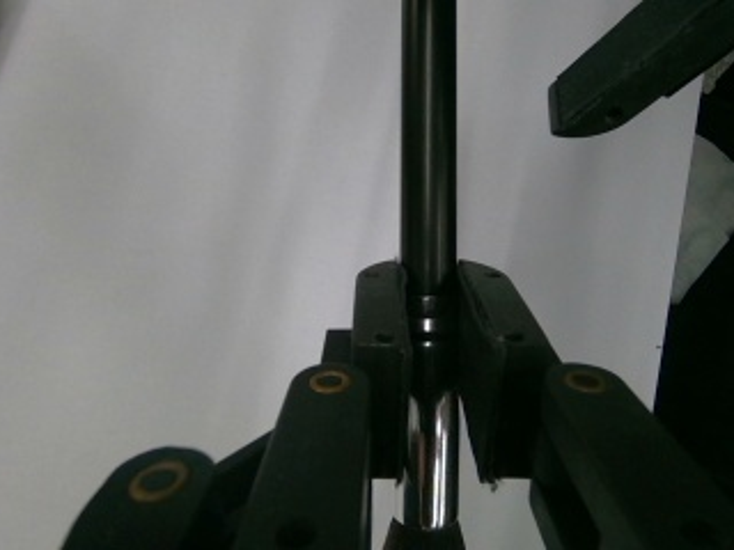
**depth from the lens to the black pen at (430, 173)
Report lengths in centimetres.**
8.8

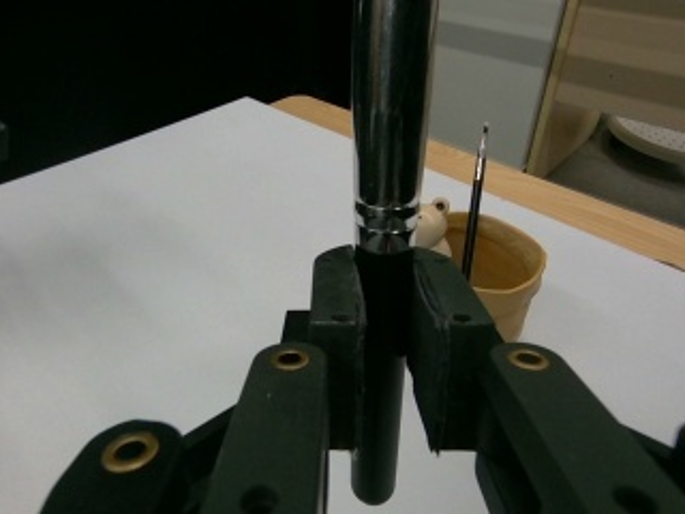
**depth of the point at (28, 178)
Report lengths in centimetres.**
48.8

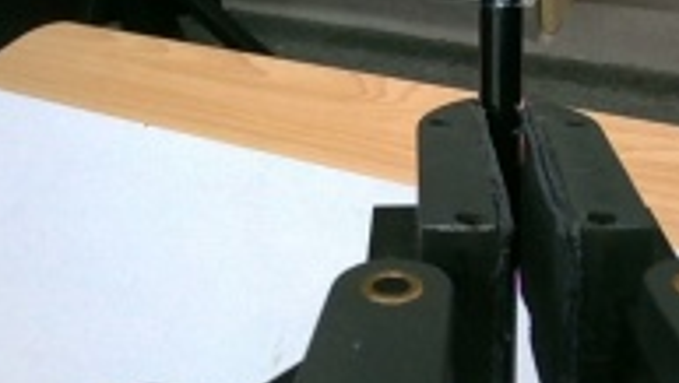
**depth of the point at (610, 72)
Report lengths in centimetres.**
135.1

